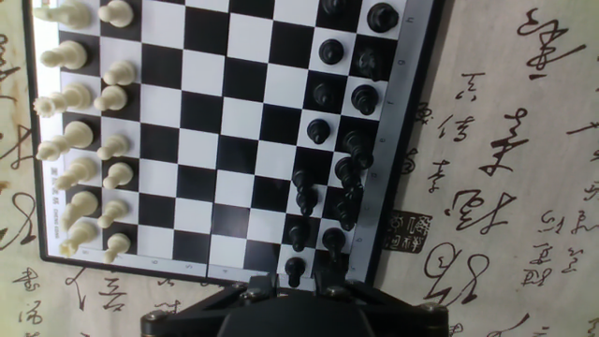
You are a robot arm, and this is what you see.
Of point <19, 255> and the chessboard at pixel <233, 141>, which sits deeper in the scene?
Point <19, 255>.
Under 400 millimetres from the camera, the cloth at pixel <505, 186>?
Yes.
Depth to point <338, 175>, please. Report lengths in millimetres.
Around 246 millimetres.
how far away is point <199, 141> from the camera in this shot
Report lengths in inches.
Around 9.7 inches.
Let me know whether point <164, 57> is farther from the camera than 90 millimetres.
Yes.
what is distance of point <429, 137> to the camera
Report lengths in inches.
Around 10.1 inches.
